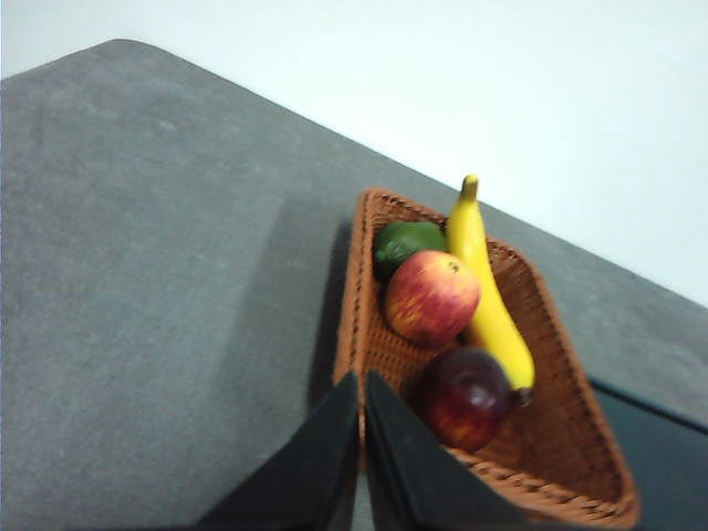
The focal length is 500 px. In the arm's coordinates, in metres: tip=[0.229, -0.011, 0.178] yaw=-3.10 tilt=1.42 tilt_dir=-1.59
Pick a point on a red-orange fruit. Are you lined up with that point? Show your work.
Red-orange fruit: at (430, 297)
Spot straight below the gripper: below the picture
Offset right in the picture ≈ 0.090 m
Offset up in the picture ≈ 0.211 m
Picture right, in the arm's axes = (cos(yaw), sin(yaw)) = (cos(-3.10), sin(-3.10)) = (-0.999, -0.042)
Picture up, in the arm's axes = (-sin(yaw), cos(yaw)) = (0.042, -0.999)
Move = offset right × picture right + offset up × picture up = 0.090 × (-0.999, -0.042) + 0.211 × (0.042, -0.999) = (-0.081, -0.215) m
Goal = tip + move = (0.229, -0.011) + (-0.081, -0.215) = (0.148, -0.226) m
Distance to move = √((-0.081)² + (-0.215)²) = 0.230 m
Lined up (within 0.02 m)? 0.230 ≥ 0.02, so no
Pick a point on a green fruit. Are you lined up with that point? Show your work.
Green fruit: at (406, 245)
Spot straight below the gripper: below the picture
Offset right in the picture ≈ 0.076 m
Offset up in the picture ≈ 0.282 m
Picture right, in the arm's axes = (cos(yaw), sin(yaw)) = (cos(-3.10), sin(-3.10)) = (-0.999, -0.042)
Picture up, in the arm's axes = (-sin(yaw), cos(yaw)) = (0.042, -0.999)
Move = offset right × picture right + offset up × picture up = 0.076 × (-0.999, -0.042) + 0.282 × (0.042, -0.999) = (-0.064, -0.285) m
Goal = tip + move = (0.229, -0.011) + (-0.064, -0.285) = (0.165, -0.296) m
Distance to move = √((-0.064)² + (-0.285)²) = 0.292 m
Lined up (within 0.02 m)? 0.292 ≥ 0.02, so no
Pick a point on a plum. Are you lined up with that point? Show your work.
Plum: at (465, 396)
Spot straight below the gripper: below the picture
Offset right in the picture ≈ 0.106 m
Offset up in the picture ≈ 0.129 m
Picture right, in the arm's axes = (cos(yaw), sin(yaw)) = (cos(-3.10), sin(-3.10)) = (-0.999, -0.042)
Picture up, in the arm's axes = (-sin(yaw), cos(yaw)) = (0.042, -0.999)
Move = offset right × picture right + offset up × picture up = 0.106 × (-0.999, -0.042) + 0.129 × (0.042, -0.999) = (-0.100, -0.133) m
Goal = tip + move = (0.229, -0.011) + (-0.100, -0.133) = (0.129, -0.144) m
Distance to move = √((-0.100)² + (-0.133)²) = 0.166 m
Lined up (within 0.02 m)? 0.166 ≥ 0.02, so no
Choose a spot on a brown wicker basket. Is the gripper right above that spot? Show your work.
Brown wicker basket: at (349, 300)
Spot straight below the gripper: below the picture
Offset right in the picture ≈ 0.027 m
Offset up in the picture ≈ 0.173 m
Picture right, in the arm's axes = (cos(yaw), sin(yaw)) = (cos(-3.10), sin(-3.10)) = (-0.999, -0.042)
Picture up, in the arm's axes = (-sin(yaw), cos(yaw)) = (0.042, -0.999)
Move = offset right × picture right + offset up × picture up = 0.027 × (-0.999, -0.042) + 0.173 × (0.042, -0.999) = (-0.020, -0.174) m
Goal = tip + move = (0.229, -0.011) + (-0.020, -0.174) = (0.209, -0.185) m
Distance to move = √((-0.020)² + (-0.174)²) = 0.175 m
Lined up (within 0.02 m)? 0.175 ≥ 0.02, so no
